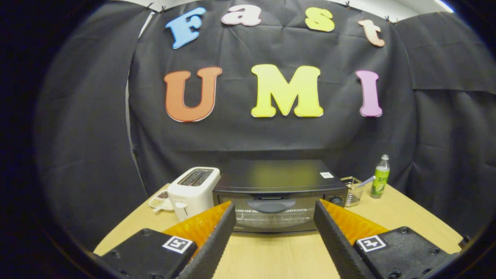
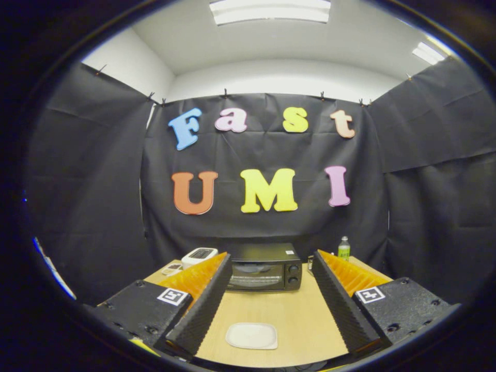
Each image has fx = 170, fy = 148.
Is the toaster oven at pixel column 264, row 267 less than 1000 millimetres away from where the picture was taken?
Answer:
yes
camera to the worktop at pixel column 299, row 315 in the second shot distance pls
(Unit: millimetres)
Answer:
about 368 millimetres
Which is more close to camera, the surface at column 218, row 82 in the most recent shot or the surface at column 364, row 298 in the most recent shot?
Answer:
the surface at column 364, row 298 in the most recent shot
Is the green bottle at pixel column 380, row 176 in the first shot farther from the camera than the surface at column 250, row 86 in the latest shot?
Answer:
no
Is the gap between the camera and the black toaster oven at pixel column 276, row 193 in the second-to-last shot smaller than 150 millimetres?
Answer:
no
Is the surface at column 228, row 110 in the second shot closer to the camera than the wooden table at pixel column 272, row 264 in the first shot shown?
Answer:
no
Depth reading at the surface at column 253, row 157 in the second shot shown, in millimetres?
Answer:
about 1129 millimetres
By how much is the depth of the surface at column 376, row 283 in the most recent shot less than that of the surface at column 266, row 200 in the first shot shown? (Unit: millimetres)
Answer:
273 millimetres
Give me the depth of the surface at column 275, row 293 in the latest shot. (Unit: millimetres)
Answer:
about 541 millimetres
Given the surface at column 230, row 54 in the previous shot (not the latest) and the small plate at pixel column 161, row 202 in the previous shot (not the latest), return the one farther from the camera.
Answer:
the surface at column 230, row 54 in the previous shot (not the latest)
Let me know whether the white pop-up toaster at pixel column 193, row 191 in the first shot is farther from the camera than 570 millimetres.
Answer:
no
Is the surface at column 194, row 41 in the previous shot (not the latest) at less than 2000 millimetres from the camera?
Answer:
yes
